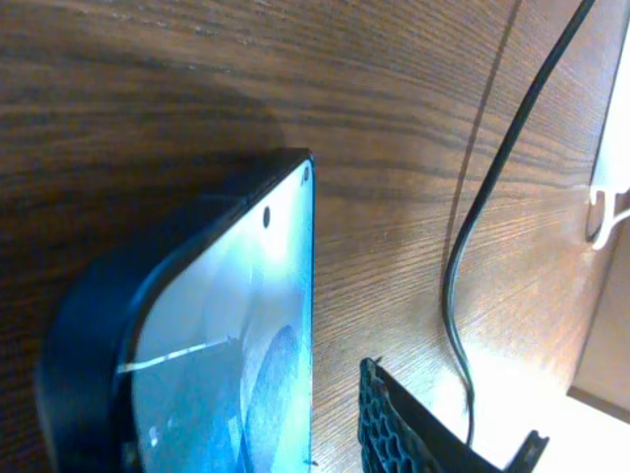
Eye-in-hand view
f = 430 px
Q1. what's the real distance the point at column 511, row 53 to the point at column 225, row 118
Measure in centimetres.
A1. 15.6

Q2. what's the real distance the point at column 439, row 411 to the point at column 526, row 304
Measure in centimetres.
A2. 13.9

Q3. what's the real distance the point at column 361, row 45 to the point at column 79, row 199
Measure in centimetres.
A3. 8.0

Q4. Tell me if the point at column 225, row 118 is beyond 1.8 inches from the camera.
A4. yes

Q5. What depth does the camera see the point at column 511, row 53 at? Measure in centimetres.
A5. 18.9

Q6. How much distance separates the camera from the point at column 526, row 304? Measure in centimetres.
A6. 32.9

